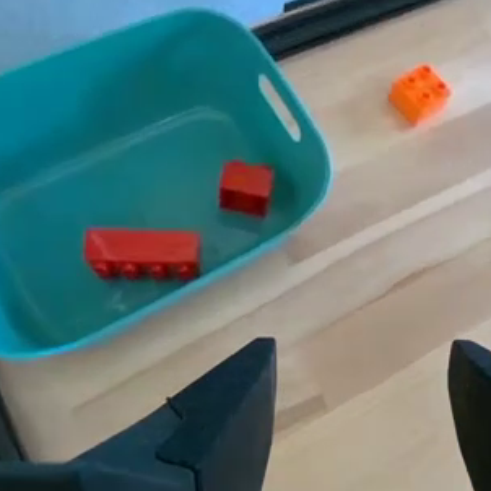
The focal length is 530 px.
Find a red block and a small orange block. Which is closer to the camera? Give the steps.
Red block: pixel (247, 179), depth: about 33.4 cm
Small orange block: pixel (420, 93), depth: about 38.8 cm
Compare the depths: 33.4 < 38.8
Closer: red block
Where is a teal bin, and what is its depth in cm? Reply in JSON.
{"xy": [85, 142], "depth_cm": 34.7}
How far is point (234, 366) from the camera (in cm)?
9.1
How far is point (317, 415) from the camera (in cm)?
33.2
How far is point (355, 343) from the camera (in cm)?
34.9
